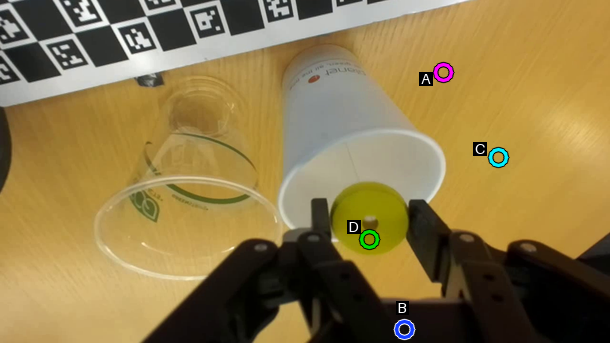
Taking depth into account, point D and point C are 25 cm apart.
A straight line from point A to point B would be 23 cm long.
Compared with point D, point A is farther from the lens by 10 cm.
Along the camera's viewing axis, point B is 9 cm out.
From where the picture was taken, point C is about 35 cm away.
